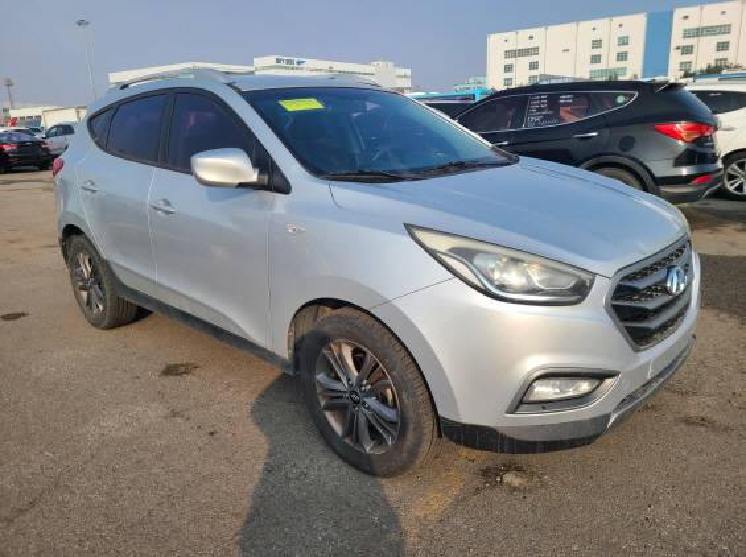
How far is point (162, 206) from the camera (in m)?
2.809
